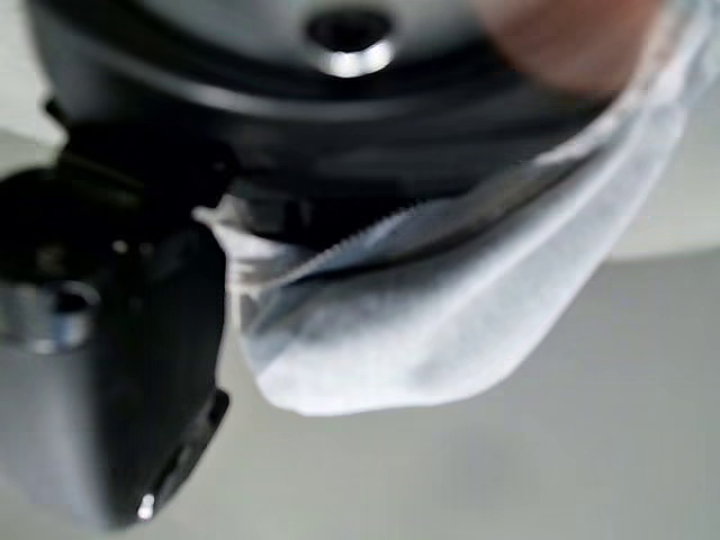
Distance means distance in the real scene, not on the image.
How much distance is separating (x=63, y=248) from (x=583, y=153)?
0.087 m

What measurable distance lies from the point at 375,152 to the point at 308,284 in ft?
0.109

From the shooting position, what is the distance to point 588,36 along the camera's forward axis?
0.229 feet

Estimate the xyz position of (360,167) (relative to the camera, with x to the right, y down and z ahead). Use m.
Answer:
(0.000, -0.024, 0.073)

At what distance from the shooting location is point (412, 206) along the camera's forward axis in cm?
7.9

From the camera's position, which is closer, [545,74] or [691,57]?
[545,74]

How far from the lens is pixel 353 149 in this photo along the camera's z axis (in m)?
0.068

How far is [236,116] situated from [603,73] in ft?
0.232

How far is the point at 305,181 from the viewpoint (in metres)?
0.076

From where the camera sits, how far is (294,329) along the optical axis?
7.7cm

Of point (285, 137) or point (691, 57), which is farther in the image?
point (691, 57)

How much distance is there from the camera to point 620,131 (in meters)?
0.067

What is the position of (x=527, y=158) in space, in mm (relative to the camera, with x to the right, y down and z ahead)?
(35, -26, 71)

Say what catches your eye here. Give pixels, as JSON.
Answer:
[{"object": "garment", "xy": [450, 327]}]

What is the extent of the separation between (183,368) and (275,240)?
0.040 m

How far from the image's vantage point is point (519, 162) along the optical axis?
0.072 m

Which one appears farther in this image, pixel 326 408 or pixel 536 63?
pixel 326 408

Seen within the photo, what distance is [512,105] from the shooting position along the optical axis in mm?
64
